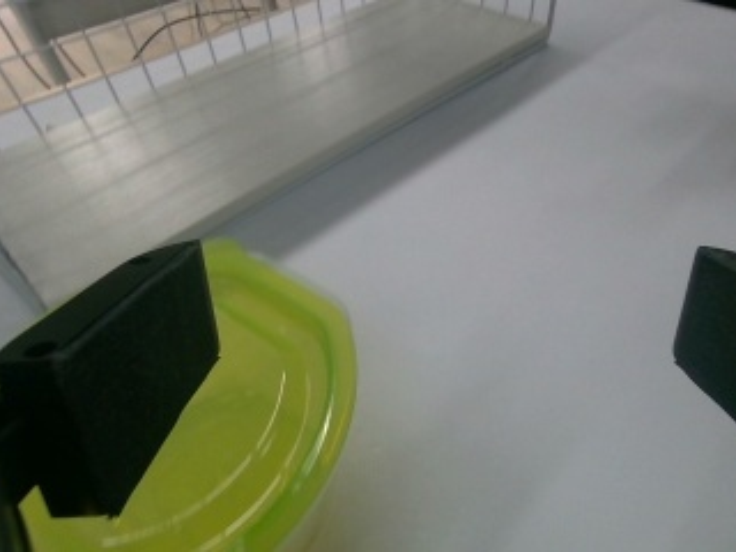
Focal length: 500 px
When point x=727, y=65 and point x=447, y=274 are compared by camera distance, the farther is point x=727, y=65.
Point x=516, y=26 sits 39.3 cm from the camera.
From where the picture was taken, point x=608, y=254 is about 23.9 cm away.
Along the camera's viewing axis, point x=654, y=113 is 32.1 cm out.
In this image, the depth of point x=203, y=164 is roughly 29.3 cm.
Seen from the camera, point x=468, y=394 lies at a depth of 19.6 cm.
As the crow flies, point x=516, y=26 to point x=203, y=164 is 27.3 cm.
